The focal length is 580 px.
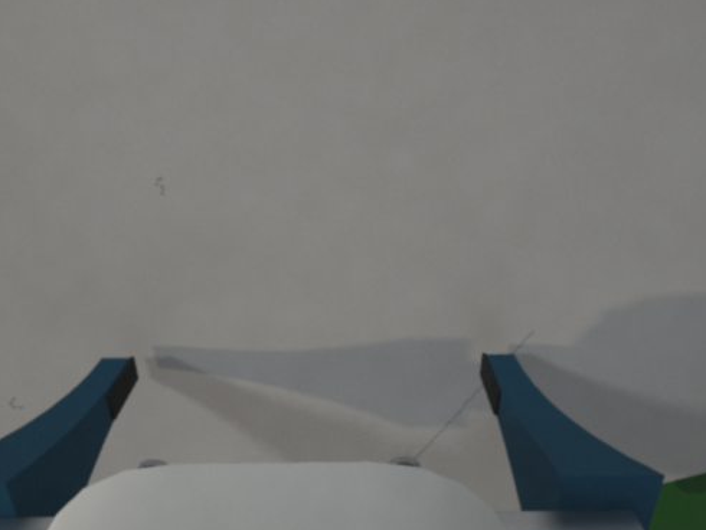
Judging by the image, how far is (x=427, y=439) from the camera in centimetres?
15.4

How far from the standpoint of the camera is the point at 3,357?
143 millimetres

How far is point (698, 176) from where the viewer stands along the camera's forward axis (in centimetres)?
12.2

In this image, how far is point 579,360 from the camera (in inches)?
5.61

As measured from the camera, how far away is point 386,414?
15.0 cm

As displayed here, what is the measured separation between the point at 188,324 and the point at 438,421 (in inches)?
2.73

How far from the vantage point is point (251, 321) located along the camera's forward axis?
0.138 meters

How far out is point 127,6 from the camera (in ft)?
0.354

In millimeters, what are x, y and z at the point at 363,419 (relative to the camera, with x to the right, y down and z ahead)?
(3, 41, 151)

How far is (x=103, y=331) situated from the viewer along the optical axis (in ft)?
0.457

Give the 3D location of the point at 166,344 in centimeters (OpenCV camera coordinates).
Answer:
(-4.6, 2.0, 14.1)

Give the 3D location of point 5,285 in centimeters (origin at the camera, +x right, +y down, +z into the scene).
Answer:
(-8.0, 0.5, 13.4)

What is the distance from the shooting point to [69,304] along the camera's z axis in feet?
0.446
